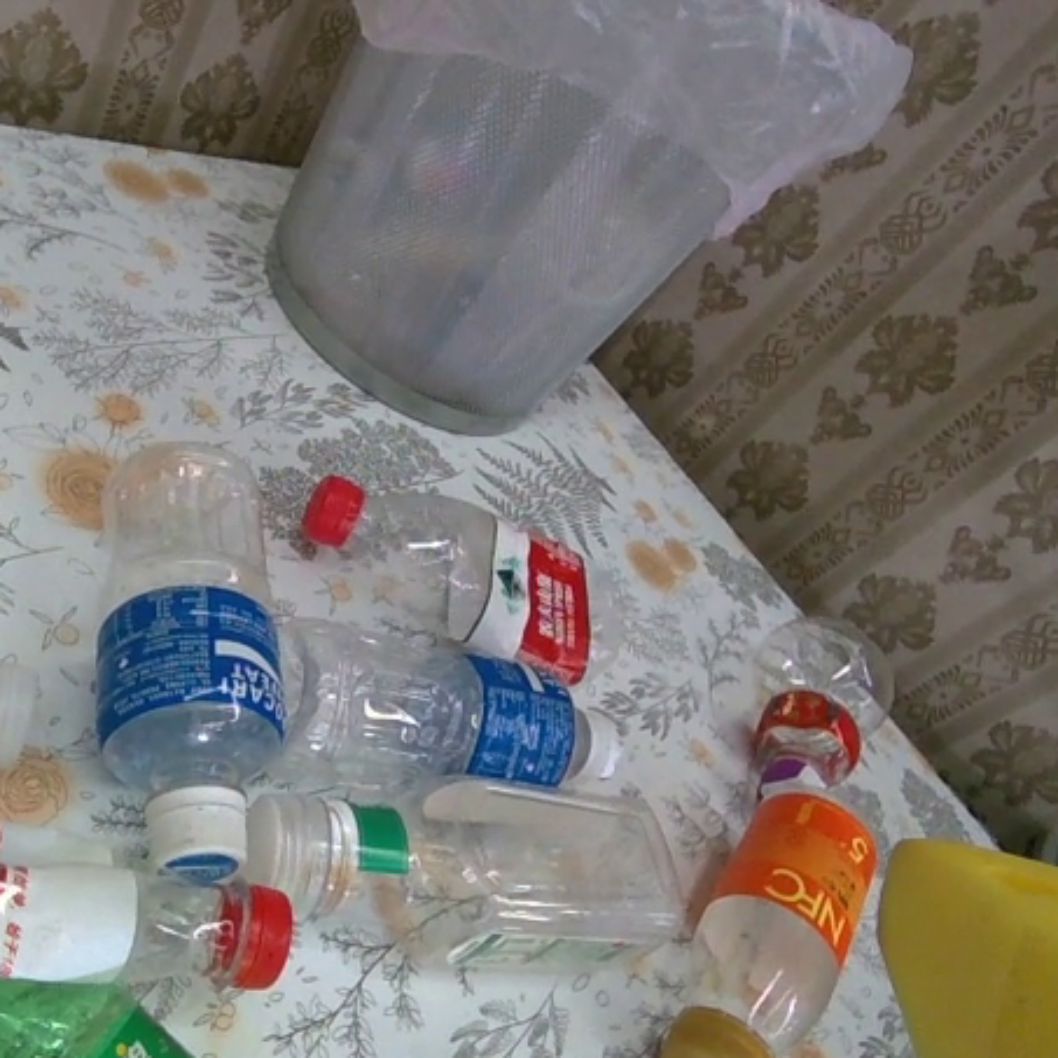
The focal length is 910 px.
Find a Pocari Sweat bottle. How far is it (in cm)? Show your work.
Location: (190, 722)
Edges: (99, 663), (279, 663)
Size in pixels = 279 − 99 = 180 px
Real size ≈ 5.9 cm
Depth = focal length × real size ÷ size in pixels = 910 × 5.9 ÷ 180 = 29.8 cm
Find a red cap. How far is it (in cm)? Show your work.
Location: (335, 507)
Edges: (320, 544), (346, 479)
Size in pixels = √((346 − 320)² + (544 − 479)²) = 70 px
Real size ≈ 3.2 cm
Depth = focal length × real size ÷ size in pixels = 910 × 3.2 ÷ 70 = 41.6 cm
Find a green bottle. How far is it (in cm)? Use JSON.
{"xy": [33, 1049], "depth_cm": 20.8}
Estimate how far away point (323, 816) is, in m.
0.302
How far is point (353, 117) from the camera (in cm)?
49.1
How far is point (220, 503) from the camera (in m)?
0.345
